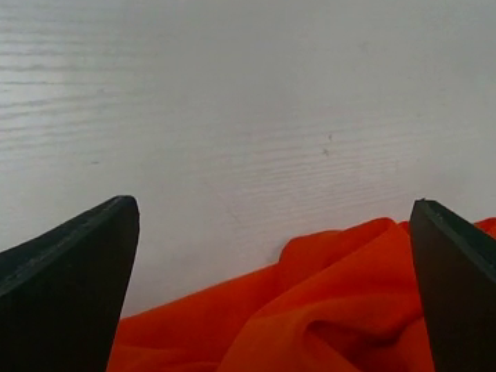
Tell me the gap between the fingertips and the cloth at pixel x=289, y=367. -> 5.3 cm.
